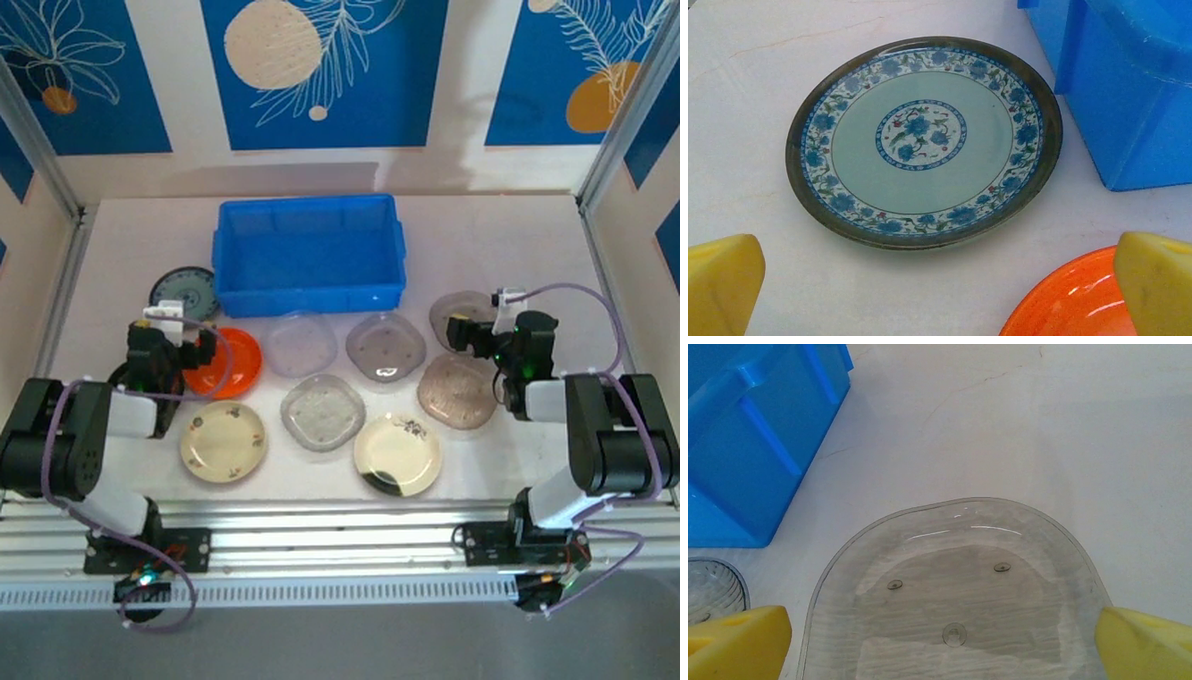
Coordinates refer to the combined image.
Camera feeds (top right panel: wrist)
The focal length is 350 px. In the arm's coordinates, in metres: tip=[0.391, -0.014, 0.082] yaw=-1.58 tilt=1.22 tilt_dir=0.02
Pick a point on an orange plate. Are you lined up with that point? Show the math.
Orange plate: at (1064, 305)
Spot straight below the gripper: (952, 322)
Gap right in the picture ≈ 0.041 m
Gap up in the picture ≈ 0.000 m
Picture right, in the arm's axes = (cos(yaw), sin(yaw)) = (cos(-1.58), sin(-1.58)) = (-0.009, -1.000)
Picture up, in the arm's axes = (-sin(yaw), cos(yaw)) = (1.000, -0.009)
Move = gap right · picture right + gap up · picture up = 0.041 · (-0.009, -1.000) + 0.000 · (1.000, -0.009) = (0.000, -0.041) m
Goal = tip + move = (0.391, -0.014) + (0.000, -0.041) = (0.391, -0.055) m
Length of the move = √(0.000² + (-0.041)²) = 0.041 m
Lined up (within 0.02 m)? 0.041 ≥ 0.02, so no
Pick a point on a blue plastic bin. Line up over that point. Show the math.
Blue plastic bin: at (1129, 77)
Spot straight below the gripper: (952, 322)
Gap right in the picture ≈ 0.073 m
Gap up in the picture ≈ 0.064 m
Picture right, in the arm's axes = (cos(yaw), sin(yaw)) = (cos(-1.58), sin(-1.58)) = (-0.009, -1.000)
Picture up, in the arm's axes = (-sin(yaw), cos(yaw)) = (1.000, -0.009)
Move = gap right · picture right + gap up · picture up = 0.073 · (-0.009, -1.000) + 0.064 · (1.000, -0.009) = (0.063, -0.074) m
Goal = tip + move = (0.391, -0.014) + (0.063, -0.074) = (0.454, -0.088) m
Length of the move = √(0.063² + (-0.074)²) = 0.097 m
Lined up before the move (within 0.02 m)? 0.097 ≥ 0.02, so no
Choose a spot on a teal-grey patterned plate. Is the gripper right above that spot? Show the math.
Teal-grey patterned plate: at (924, 140)
Spot straight below the gripper: (952, 322)
Gap right in the picture ≈ -0.012 m
Gap up in the picture ≈ 0.093 m
Picture right, in the arm's axes = (cos(yaw), sin(yaw)) = (cos(-1.58), sin(-1.58)) = (-0.009, -1.000)
Picture up, in the arm's axes = (-sin(yaw), cos(yaw)) = (1.000, -0.009)
Move = gap right · picture right + gap up · picture up = -0.012 · (-0.009, -1.000) + 0.093 · (1.000, -0.009) = (0.093, 0.011) m
Goal = tip + move = (0.391, -0.014) + (0.093, 0.011) = (0.484, -0.003) m
Length of the move = √(0.093² + 0.011²) = 0.094 m
Lined up (within 0.02 m)? 0.094 ≥ 0.02, so no
